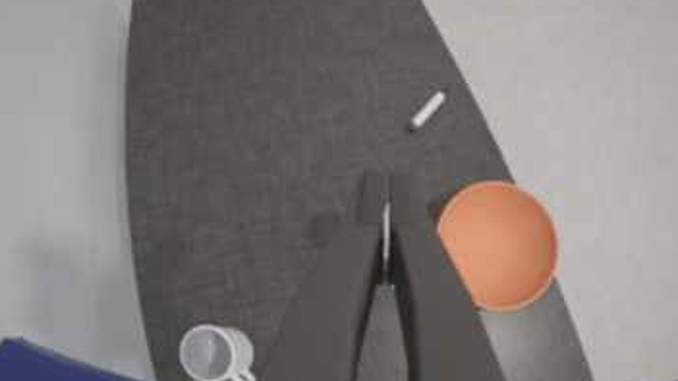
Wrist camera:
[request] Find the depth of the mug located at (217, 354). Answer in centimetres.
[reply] The image puts the mug located at (217, 354) at a depth of 51.3 centimetres.
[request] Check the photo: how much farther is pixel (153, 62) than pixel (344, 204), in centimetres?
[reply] The depth gap between pixel (344, 204) and the farther pixel (153, 62) is 10.7 centimetres.
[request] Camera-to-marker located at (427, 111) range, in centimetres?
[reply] Along the camera's viewing axis, the marker located at (427, 111) is 61.9 centimetres out.
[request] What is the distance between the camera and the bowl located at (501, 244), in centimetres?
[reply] Measured from the camera, the bowl located at (501, 244) is 55.1 centimetres away.
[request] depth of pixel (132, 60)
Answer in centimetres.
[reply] Relative to the camera, pixel (132, 60) sits at a depth of 70.0 centimetres.
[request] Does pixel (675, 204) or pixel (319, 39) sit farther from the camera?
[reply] Comparing pixel (319, 39) and pixel (675, 204), the more distant object is pixel (675, 204).
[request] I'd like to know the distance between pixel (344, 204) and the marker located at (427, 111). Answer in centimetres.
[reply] Taking depth into account, pixel (344, 204) and the marker located at (427, 111) are 19.8 centimetres apart.
